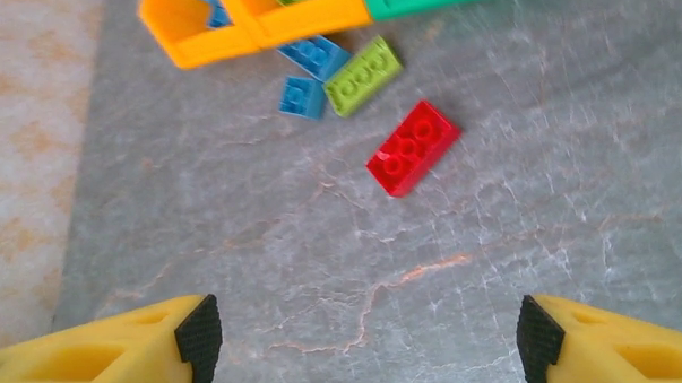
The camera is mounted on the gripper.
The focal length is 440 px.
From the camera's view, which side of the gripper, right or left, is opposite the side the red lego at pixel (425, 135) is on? left
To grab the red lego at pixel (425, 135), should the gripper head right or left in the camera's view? right
